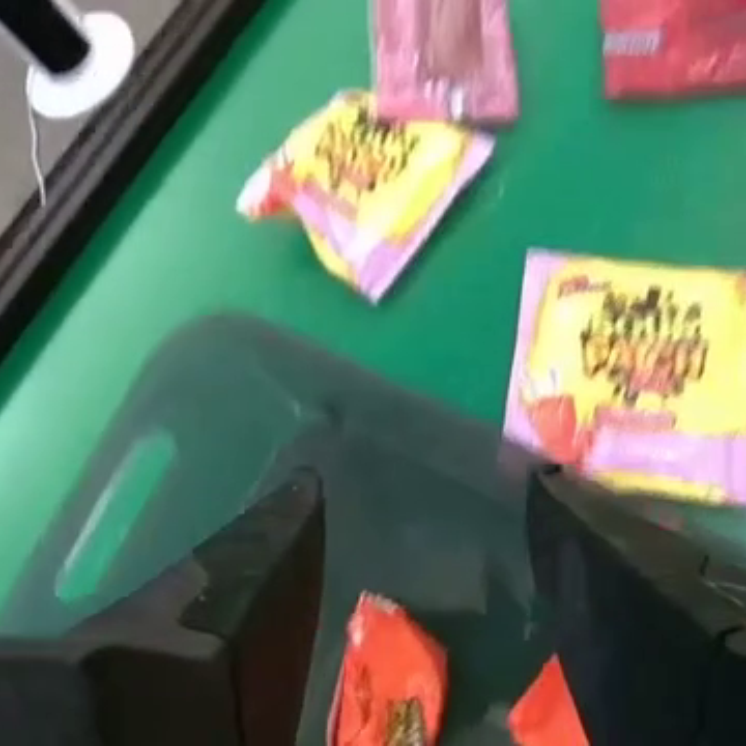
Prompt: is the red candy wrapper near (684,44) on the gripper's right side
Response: yep

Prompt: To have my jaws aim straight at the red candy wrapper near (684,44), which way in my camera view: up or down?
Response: up

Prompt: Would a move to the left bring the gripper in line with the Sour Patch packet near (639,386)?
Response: nope

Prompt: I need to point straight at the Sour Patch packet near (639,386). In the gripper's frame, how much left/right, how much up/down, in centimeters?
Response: 8.0 centimetres right / 2.2 centimetres down

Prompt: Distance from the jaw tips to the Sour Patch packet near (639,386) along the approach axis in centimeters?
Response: approx. 11.1 centimetres

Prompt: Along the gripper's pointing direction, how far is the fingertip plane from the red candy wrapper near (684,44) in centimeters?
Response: approx. 19.1 centimetres

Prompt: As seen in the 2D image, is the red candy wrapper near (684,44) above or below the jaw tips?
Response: above

